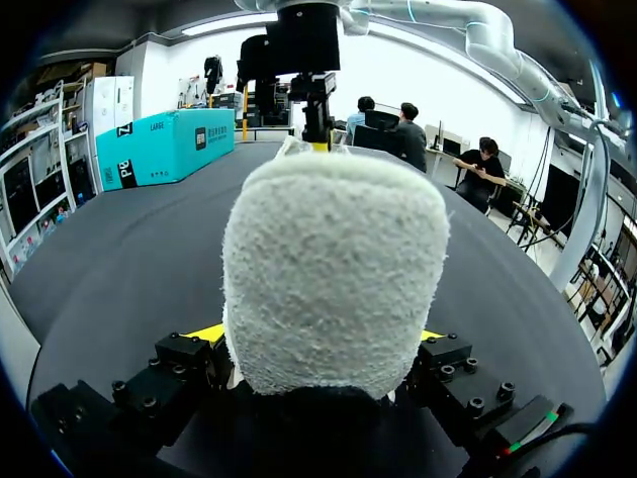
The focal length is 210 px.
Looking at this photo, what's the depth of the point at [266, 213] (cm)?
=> about 4.4 centimetres
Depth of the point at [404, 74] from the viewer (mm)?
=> about 2361 millimetres
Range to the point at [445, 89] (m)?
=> about 2.419 metres
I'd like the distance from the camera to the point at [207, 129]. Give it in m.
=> about 0.457 metres
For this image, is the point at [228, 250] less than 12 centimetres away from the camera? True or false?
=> true
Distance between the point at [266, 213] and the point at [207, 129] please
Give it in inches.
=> about 22.6 inches
